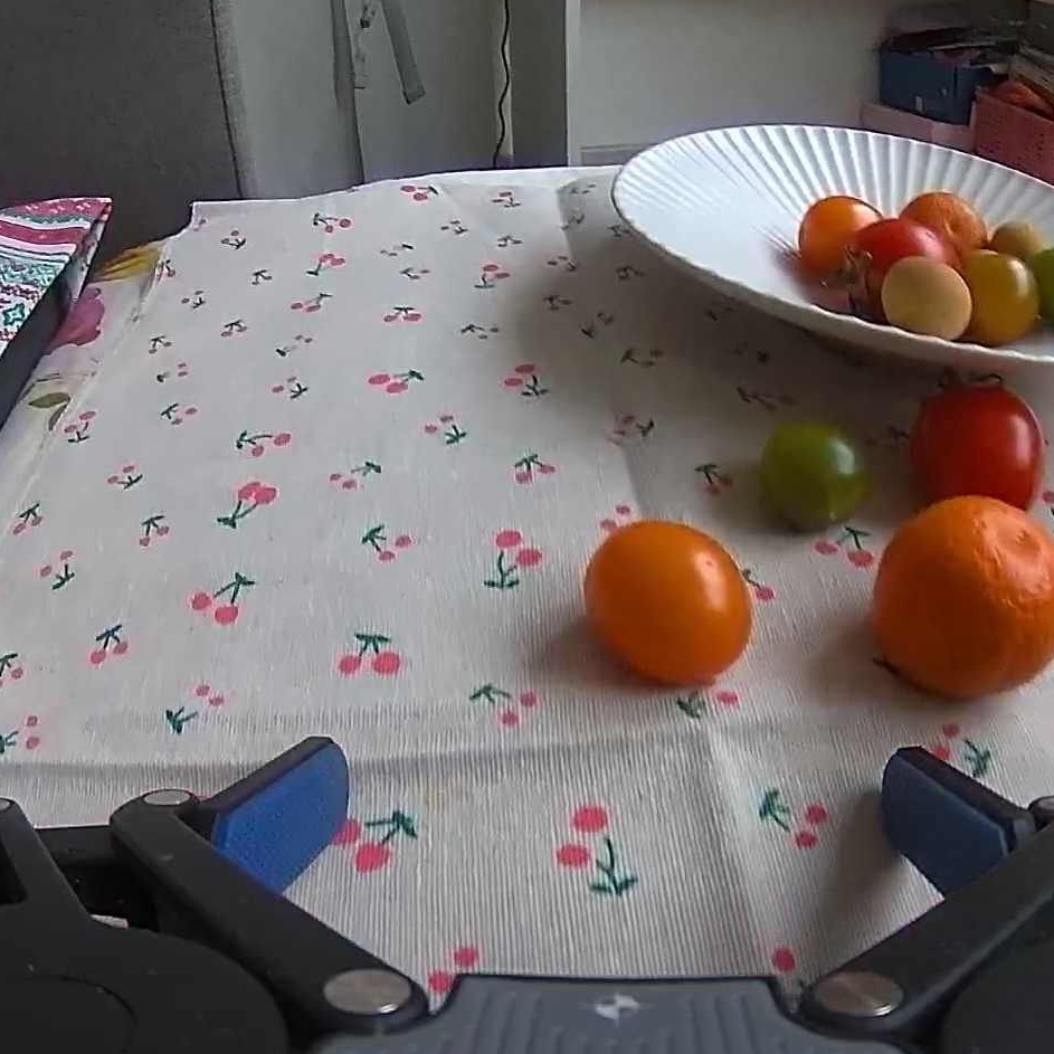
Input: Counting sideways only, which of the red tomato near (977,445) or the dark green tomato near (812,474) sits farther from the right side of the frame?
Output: The dark green tomato.
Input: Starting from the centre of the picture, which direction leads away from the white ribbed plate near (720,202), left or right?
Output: Left.
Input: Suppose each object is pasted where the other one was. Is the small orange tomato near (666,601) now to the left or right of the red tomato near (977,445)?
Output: Right.
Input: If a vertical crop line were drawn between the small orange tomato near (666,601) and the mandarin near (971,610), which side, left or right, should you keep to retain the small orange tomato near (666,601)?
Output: Left.
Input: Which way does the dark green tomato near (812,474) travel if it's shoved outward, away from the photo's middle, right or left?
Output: Right.
